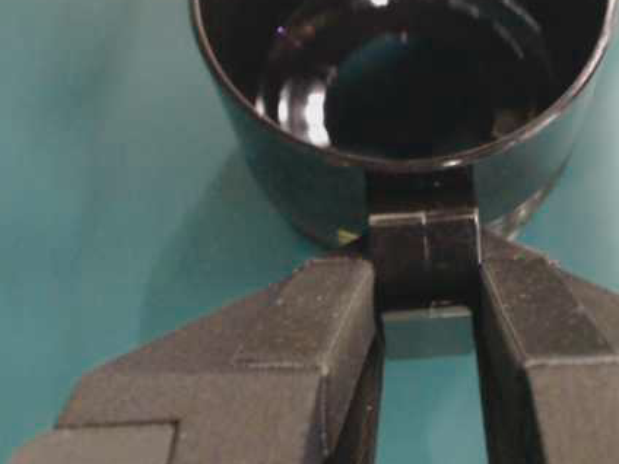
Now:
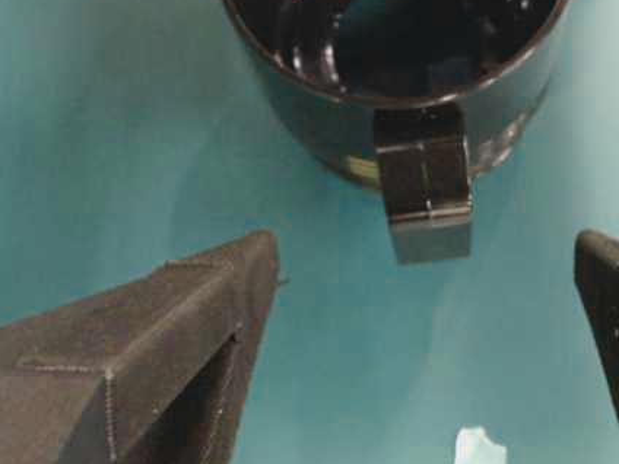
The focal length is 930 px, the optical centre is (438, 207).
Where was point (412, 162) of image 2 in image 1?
[412, 237]
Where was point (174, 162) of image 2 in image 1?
[140, 231]
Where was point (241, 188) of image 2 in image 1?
[215, 263]
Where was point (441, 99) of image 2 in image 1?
[448, 164]
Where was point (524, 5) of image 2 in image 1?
[544, 67]
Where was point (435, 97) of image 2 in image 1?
[441, 161]
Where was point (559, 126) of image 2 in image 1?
[578, 202]
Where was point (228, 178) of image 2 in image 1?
[200, 251]
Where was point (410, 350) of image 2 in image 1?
[402, 458]
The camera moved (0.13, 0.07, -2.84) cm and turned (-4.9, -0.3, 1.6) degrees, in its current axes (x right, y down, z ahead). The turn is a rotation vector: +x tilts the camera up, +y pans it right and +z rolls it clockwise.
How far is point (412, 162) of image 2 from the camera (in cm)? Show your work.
Same point in image 1: (412, 237)
Lens distortion: small
Corrected for the turn = (412, 237) rotated by (4.9, 0.3, -1.6) degrees = (417, 158)
Parallax in x = 417 - 412 = 5 px, too small to triangulate
Depth: about 17.1 cm
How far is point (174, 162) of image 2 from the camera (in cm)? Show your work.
Same point in image 1: (140, 231)
Lens distortion: small
Corrected for the turn = (140, 231) rotated by (4.9, 0.3, -1.6) degrees = (145, 160)
Parallax in x = 145 - 174 = -29 px
Pixels from centre = 145 - 438 = -293 px
Depth = (focal length * move right - pixels from centre * move ahead) / parallax = (930 * 0.13 - (-293) * (-2.84)) / (-29) = (120.9 - 832.12) / (-29) = -711.22 / (-29) = 24.5 cm
